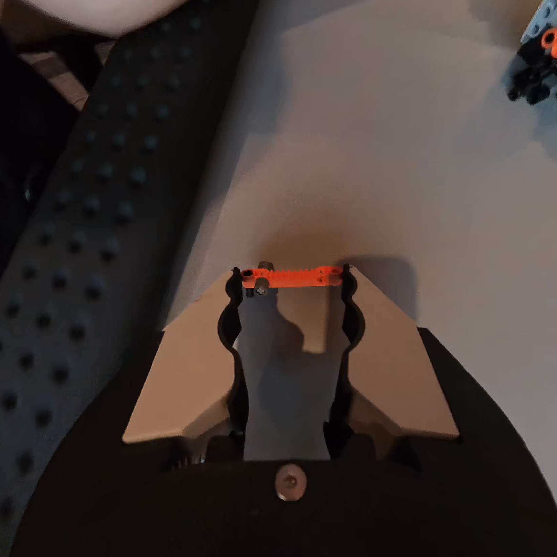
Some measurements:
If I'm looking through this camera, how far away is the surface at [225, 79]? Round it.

About 19 centimeters from the camera.

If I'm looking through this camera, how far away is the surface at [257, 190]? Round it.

About 18 centimeters from the camera.

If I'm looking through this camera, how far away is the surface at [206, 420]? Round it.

About 6 centimeters from the camera.

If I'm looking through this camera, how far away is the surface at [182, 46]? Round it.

About 19 centimeters from the camera.

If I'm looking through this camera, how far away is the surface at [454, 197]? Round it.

About 16 centimeters from the camera.

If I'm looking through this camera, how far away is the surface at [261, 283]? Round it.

About 14 centimeters from the camera.

